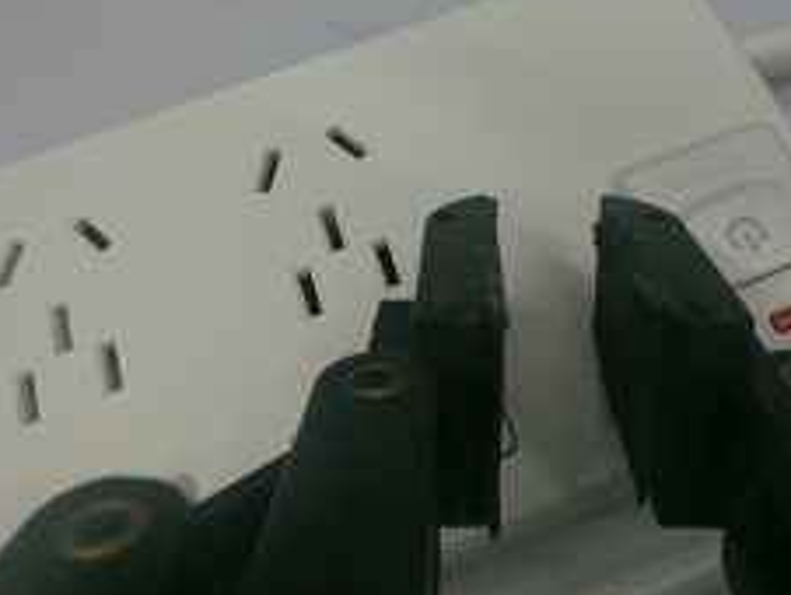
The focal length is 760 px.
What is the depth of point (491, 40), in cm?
13.6
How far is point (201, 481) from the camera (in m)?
0.104
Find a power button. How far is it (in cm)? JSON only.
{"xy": [743, 225], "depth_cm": 11.5}
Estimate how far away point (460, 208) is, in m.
0.093
